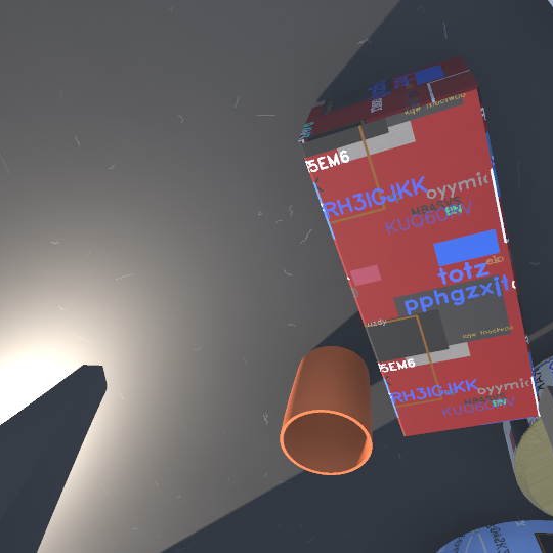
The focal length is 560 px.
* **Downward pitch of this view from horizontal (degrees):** 57 deg
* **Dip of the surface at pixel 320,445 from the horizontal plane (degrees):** 88 deg
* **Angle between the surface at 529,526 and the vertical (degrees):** 19 deg
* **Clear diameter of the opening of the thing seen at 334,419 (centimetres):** 3.5cm
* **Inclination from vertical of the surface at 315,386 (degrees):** 2 deg
